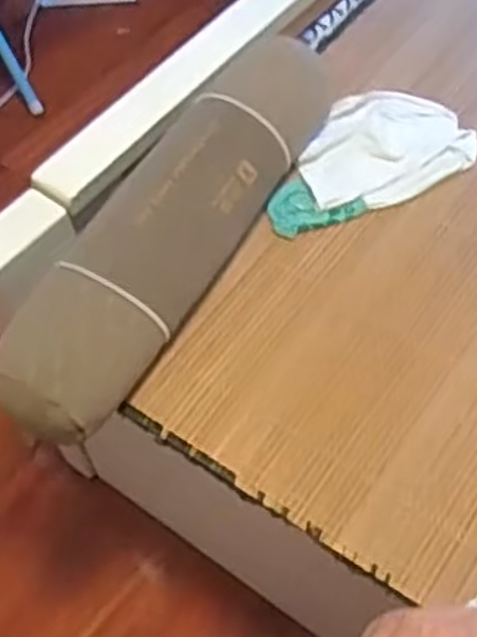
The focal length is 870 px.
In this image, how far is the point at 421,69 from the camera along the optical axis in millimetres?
1027

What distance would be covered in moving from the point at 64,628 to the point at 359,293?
589mm

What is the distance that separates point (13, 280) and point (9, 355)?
0.102 meters

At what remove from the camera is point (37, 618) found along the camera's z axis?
111.8cm

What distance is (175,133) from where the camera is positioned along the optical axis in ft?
2.894

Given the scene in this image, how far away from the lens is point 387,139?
953 mm

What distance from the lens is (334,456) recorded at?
775 millimetres

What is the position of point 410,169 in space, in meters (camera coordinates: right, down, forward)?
(0.186, -0.160, 0.936)

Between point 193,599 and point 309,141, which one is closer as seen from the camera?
point 309,141

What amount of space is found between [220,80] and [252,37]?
0.080m

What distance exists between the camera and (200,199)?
84.9 centimetres

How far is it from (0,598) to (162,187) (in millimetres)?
610

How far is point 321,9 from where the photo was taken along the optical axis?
1.076 metres

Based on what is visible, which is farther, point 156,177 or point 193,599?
point 193,599

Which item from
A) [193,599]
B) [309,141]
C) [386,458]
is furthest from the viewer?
[193,599]

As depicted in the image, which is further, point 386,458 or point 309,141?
point 309,141

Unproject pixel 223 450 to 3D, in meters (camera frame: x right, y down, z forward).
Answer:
(-0.013, 0.120, 0.783)

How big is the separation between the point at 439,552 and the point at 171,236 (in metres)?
0.381

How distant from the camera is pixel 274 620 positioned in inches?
42.21

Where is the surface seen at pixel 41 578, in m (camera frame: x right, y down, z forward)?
(-0.252, 0.338, 1.141)

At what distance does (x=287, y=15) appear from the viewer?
1.018 m

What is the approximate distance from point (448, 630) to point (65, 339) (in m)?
0.412

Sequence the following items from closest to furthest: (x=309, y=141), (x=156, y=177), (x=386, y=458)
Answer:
(x=386, y=458) < (x=156, y=177) < (x=309, y=141)
